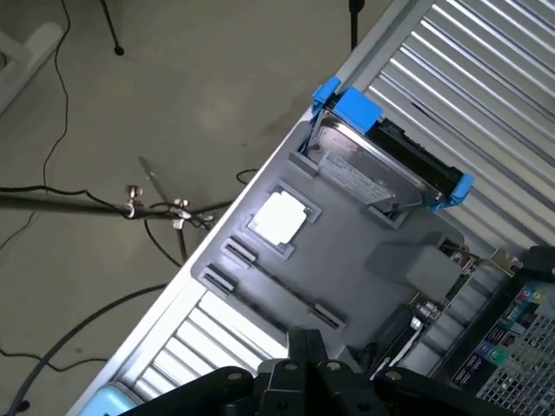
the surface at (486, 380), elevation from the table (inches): 1.9
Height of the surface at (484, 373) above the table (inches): 1.7
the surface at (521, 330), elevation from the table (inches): 1.9
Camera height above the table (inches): 14.2
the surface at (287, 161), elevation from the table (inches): 0.0
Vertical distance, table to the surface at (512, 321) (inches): 1.3
